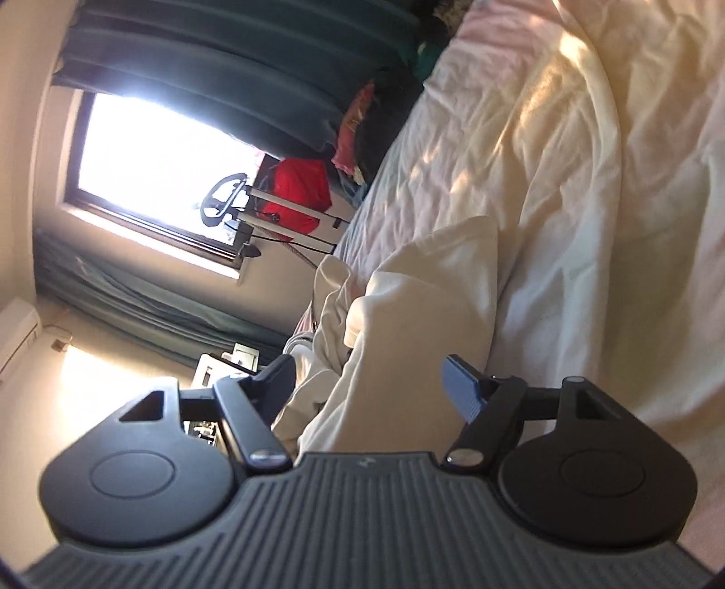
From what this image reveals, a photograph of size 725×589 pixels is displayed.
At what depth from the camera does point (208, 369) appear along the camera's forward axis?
1523 mm

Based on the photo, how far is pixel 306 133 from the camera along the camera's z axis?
144.1 cm

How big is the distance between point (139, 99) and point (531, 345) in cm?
193.4

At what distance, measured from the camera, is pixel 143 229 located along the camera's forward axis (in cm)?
175.1

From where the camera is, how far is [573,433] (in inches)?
2.25

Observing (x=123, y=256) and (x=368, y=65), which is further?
(x=123, y=256)

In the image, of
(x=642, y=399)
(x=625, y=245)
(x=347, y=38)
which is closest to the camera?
(x=642, y=399)

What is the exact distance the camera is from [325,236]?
4.779ft

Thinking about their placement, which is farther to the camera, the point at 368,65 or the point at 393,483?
the point at 368,65

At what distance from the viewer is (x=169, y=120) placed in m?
1.437

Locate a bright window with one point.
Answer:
(149, 154)

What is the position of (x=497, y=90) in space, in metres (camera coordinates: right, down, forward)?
(0.162, -0.246, 0.353)

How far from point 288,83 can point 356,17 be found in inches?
18.05

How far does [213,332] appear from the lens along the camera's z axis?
6.537 ft

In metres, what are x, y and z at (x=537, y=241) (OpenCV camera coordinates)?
(0.132, -0.034, 0.239)

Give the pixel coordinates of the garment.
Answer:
[408,317]

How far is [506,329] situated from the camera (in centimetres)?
24.0

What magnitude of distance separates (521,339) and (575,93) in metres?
0.230

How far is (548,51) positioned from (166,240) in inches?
84.24
